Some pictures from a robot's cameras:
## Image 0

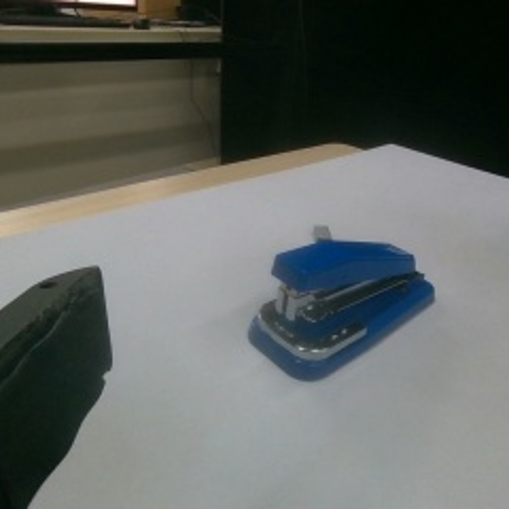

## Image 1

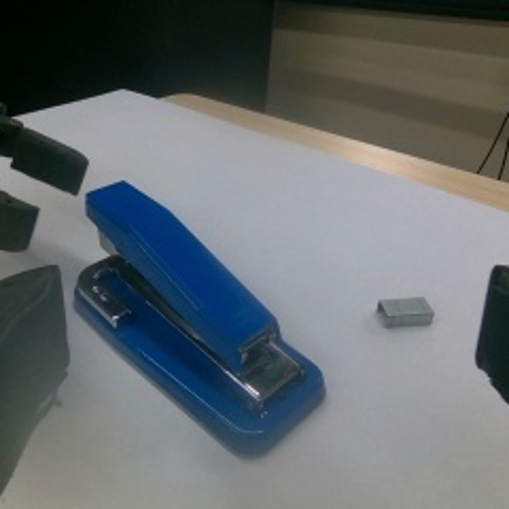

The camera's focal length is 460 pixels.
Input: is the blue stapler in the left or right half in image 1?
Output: left
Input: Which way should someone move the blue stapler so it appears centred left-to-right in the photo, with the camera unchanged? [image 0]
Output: left
